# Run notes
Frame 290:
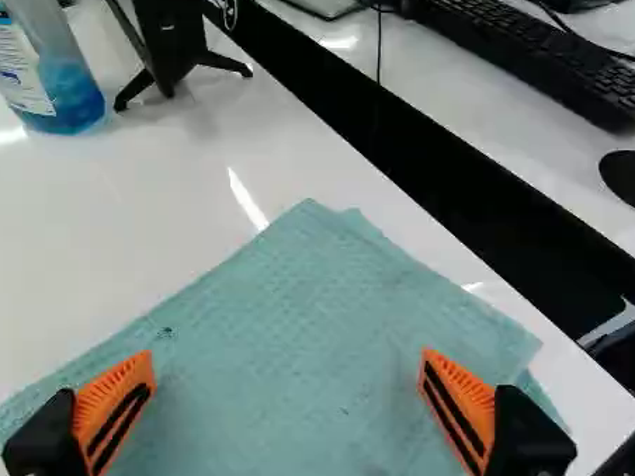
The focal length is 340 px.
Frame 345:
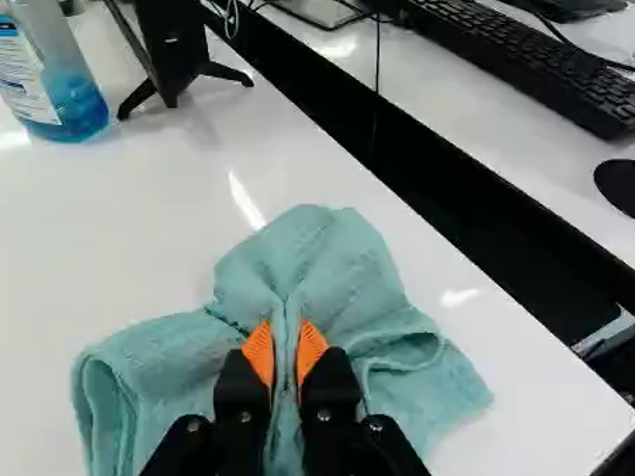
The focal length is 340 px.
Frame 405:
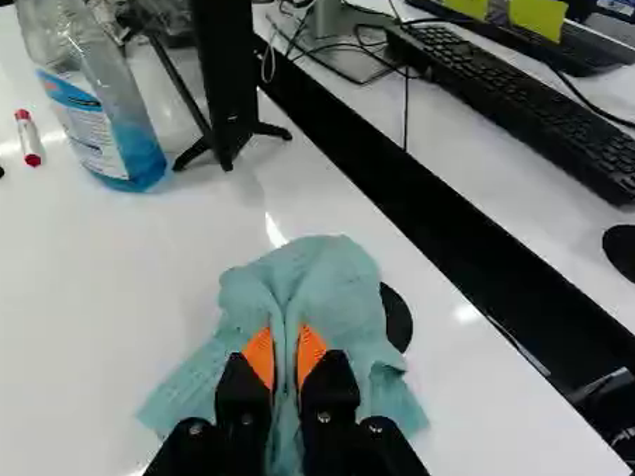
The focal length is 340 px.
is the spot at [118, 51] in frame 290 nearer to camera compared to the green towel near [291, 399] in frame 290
No
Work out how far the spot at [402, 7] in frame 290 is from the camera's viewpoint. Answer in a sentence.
It's about 51.3 centimeters away.
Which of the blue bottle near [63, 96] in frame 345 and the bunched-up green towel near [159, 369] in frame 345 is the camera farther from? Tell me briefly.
the blue bottle
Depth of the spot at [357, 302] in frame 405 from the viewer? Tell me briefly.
Depth: 20.4 centimeters.
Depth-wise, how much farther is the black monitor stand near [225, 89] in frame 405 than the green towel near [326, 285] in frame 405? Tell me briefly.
10.0 centimeters, approximately.
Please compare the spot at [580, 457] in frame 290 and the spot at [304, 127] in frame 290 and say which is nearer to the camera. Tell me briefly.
The spot at [580, 457] in frame 290, I think.
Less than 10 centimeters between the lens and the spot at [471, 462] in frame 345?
No
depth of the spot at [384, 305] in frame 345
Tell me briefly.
Somewhere near 20.0 centimeters.
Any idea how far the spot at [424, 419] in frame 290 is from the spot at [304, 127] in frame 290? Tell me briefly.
28.0 centimeters
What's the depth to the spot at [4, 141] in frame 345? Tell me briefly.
32.1 centimeters or so.
